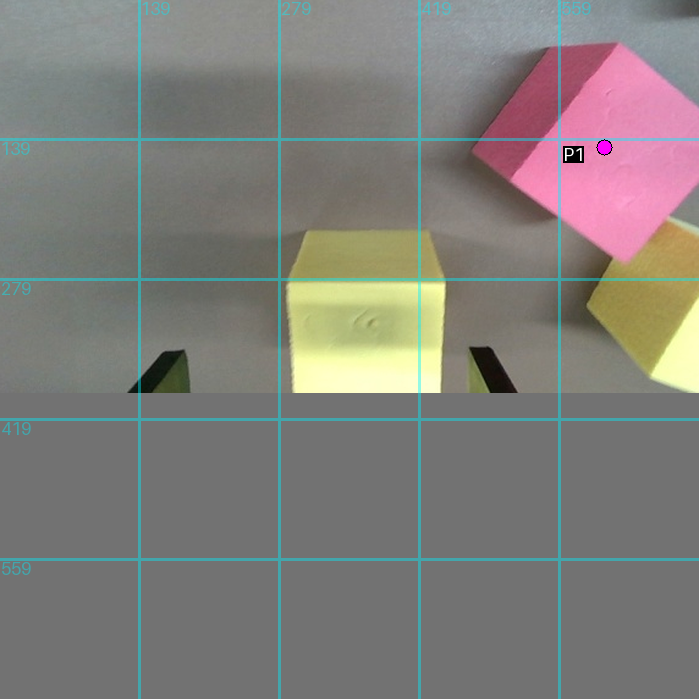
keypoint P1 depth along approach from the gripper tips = 1.0 cm
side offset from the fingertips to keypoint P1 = 9.7 cm right
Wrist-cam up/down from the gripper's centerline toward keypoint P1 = Up
